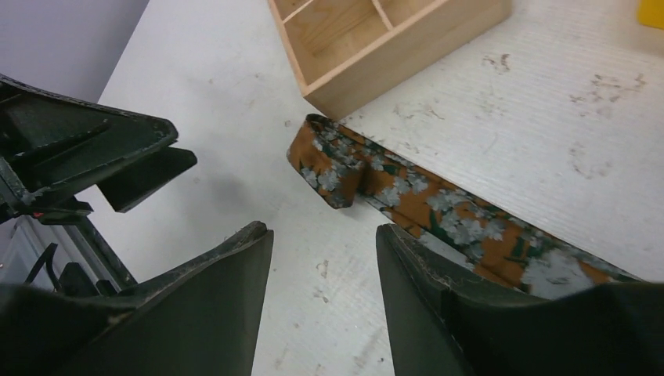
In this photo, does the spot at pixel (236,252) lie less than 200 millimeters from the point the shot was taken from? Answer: Yes
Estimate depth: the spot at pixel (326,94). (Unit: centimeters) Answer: 26.6 centimeters
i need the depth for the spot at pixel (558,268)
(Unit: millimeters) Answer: 193 millimeters
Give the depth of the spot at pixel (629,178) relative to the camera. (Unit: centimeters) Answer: 19.8 centimeters
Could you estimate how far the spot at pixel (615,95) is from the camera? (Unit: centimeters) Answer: 21.0 centimeters
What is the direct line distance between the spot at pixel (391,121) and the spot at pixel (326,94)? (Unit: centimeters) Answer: 5.8 centimeters
